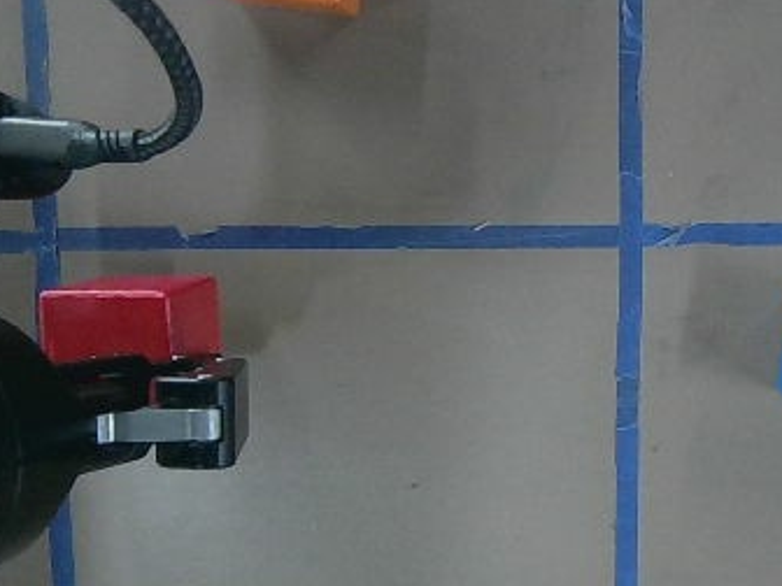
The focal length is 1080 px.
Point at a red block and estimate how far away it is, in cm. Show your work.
Location: (157, 317)
Endpoints: (40, 322), (217, 317)
Apparent span = sqrt((217 - 40)^2 + (322 - 317)^2) = 177 px
Real span: about 6.6 cm
Depth = focal length * real span / apparent span = 1080 * 6.6 / 177 = 40.3 cm
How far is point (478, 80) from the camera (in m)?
0.450
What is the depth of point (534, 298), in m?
0.463
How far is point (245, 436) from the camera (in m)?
0.359
